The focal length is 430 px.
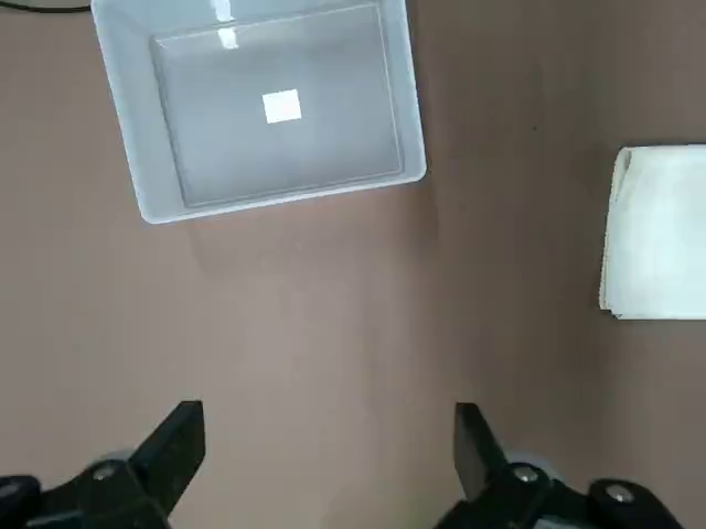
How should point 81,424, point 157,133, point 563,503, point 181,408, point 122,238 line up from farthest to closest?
point 81,424
point 122,238
point 157,133
point 181,408
point 563,503

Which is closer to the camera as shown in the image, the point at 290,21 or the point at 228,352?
the point at 290,21

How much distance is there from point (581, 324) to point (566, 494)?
0.580 metres

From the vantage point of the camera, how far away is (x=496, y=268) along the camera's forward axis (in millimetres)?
592

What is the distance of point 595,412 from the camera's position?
2.072 ft

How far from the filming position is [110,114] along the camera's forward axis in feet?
1.812

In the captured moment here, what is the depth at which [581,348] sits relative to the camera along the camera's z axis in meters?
0.613

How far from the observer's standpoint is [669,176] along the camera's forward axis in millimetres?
558

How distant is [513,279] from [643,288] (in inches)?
7.02

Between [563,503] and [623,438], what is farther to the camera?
[623,438]

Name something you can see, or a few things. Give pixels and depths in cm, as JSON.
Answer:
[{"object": "box", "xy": [414, 99], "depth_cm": 45.4}]

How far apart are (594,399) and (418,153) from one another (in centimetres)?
45.4

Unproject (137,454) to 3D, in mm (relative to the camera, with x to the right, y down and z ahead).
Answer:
(-55, 47, 107)

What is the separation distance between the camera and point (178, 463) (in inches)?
4.75

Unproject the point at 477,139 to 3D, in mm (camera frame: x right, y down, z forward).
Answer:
(161, -173, 562)

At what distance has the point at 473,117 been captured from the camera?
55.7cm

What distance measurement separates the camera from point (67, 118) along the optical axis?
552mm

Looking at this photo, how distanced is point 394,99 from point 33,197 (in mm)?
497
